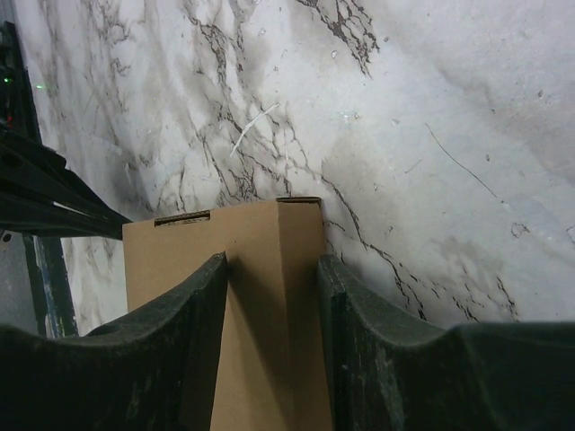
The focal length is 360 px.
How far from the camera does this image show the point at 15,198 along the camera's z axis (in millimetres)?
202

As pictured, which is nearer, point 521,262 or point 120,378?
point 120,378

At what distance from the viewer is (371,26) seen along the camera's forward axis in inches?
5.49

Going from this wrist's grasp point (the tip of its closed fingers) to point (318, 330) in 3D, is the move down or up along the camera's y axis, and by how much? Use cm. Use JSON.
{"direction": "down", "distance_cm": 2.9}

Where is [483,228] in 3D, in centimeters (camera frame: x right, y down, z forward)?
(6.5, 0.4, 11.7)

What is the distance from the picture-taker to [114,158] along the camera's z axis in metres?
0.290

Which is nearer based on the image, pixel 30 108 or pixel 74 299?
pixel 74 299

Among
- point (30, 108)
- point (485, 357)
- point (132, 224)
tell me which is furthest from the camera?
point (30, 108)

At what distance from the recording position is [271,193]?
6.99 inches

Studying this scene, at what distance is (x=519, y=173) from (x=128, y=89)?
10.55 inches

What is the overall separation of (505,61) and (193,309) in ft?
0.394

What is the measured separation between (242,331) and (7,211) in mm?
158

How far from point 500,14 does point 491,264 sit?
0.080m

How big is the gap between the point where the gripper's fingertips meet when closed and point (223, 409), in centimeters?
7.5

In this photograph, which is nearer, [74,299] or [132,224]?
[132,224]

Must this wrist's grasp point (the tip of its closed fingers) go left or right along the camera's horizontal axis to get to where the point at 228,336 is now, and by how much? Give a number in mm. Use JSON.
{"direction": "left", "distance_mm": 20}

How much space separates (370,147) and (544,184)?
60 mm

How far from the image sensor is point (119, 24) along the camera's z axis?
10.88 inches

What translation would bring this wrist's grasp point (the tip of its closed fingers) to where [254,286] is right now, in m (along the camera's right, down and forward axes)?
(-0.007, 0.010, -0.006)

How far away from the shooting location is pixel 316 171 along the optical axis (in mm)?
159

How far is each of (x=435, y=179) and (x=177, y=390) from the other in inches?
4.13

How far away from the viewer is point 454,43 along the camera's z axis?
120 millimetres

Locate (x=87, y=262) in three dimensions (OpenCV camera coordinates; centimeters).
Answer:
(-19.4, 4.4, 33.7)

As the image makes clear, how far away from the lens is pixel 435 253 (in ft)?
0.417

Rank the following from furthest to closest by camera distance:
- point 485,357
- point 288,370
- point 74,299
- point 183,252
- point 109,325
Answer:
point 74,299, point 183,252, point 288,370, point 109,325, point 485,357

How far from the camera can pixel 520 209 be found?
0.110 m

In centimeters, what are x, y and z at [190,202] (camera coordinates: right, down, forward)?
(-6.2, -0.9, 22.3)
